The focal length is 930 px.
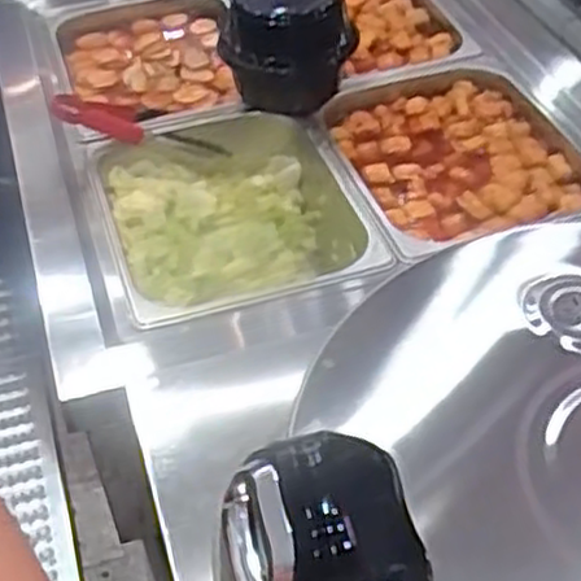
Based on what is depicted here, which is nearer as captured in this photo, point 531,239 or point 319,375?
point 531,239

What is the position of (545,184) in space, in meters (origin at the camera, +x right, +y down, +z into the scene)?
(0.280, -0.116, 1.032)

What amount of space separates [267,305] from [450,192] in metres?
0.28

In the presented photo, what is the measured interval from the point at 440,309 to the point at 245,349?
0.584ft

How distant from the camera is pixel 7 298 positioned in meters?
1.94

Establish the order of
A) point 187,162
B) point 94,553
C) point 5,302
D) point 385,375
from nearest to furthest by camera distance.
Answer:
point 385,375, point 187,162, point 94,553, point 5,302

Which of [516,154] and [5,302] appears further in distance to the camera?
[5,302]

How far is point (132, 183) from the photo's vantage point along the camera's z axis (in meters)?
1.07

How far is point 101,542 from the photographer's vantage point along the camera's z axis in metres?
1.55

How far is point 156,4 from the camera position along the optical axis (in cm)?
135.4

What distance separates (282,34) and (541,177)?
34.2 centimetres

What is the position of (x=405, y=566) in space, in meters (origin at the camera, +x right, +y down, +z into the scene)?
(0.062, 0.148, 0.495)

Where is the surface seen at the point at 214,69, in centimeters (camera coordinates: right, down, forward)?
(-10.0, -29.0, 122.9)

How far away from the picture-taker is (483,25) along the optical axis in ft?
5.36

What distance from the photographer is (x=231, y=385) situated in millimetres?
849

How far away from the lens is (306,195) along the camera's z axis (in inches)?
44.72

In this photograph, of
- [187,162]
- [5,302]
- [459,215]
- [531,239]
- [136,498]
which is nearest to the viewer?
[531,239]

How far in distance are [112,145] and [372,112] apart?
31.8cm

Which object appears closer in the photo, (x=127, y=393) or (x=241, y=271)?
(x=127, y=393)

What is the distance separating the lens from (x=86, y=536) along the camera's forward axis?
156.1cm

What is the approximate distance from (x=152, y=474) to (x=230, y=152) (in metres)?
0.43

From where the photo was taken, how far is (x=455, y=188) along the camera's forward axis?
3.407ft

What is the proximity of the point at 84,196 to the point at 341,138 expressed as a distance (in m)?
0.31
